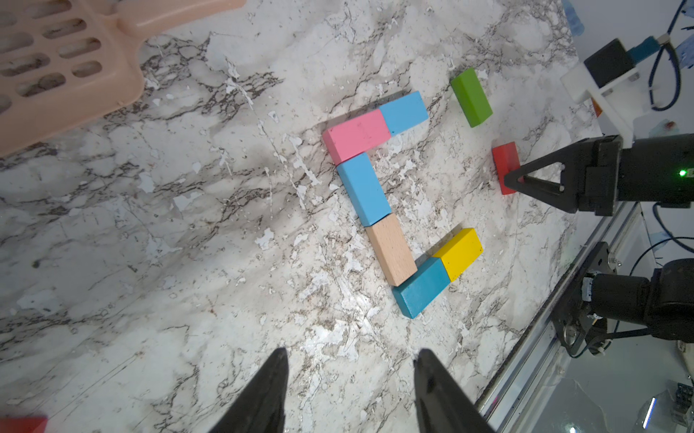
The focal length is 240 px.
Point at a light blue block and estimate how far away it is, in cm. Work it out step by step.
Pixel: (358, 175)
Endpoints: (350, 159), (378, 220)
Apparent size = sqrt((378 - 350)^2 + (220 - 159)^2) = 67 px
Actual size ≈ 5.8 cm
Distance from the camera = focal length * actual size / apparent size = 240 * 5.8 / 67 = 20.8 cm
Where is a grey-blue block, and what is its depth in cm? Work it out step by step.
Pixel: (415, 293)
Endpoints: (399, 306), (445, 268)
Apparent size = sqrt((445 - 399)^2 + (306 - 268)^2) = 60 px
Actual size ≈ 6.2 cm
Distance from the camera = focal length * actual size / apparent size = 240 * 6.2 / 60 = 24.8 cm
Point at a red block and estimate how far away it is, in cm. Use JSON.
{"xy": [504, 154], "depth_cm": 30.9}
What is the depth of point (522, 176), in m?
0.284
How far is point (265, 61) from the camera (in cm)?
20.5
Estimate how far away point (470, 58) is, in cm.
31.8
